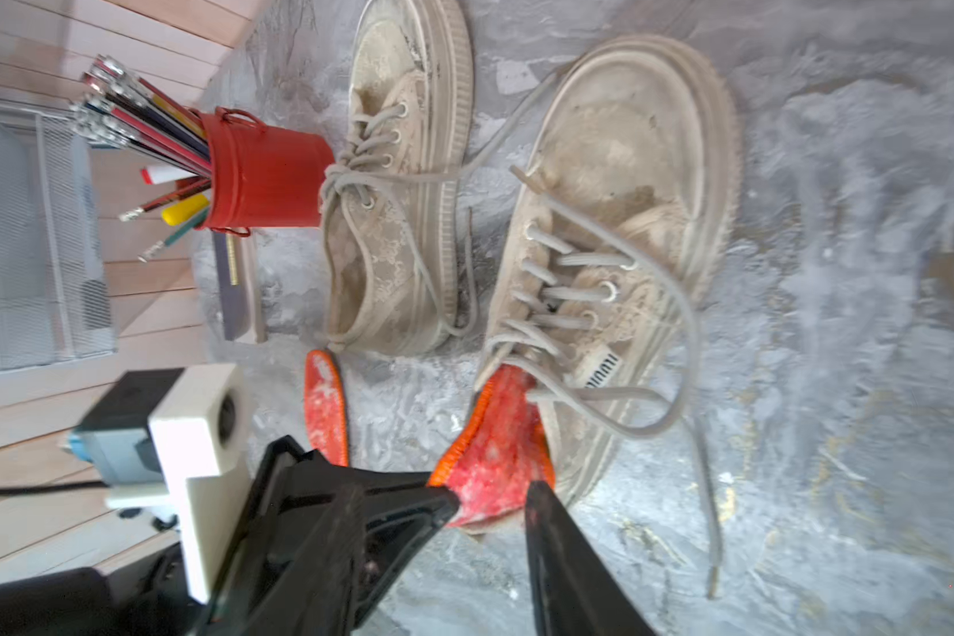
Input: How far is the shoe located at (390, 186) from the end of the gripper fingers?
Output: 18 centimetres
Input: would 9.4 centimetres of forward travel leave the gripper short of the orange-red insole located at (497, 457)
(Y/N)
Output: N
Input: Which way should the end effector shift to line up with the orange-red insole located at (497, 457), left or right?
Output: right
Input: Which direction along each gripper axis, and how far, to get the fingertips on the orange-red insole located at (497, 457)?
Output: right by 2 centimetres; down by 5 centimetres; forward by 6 centimetres
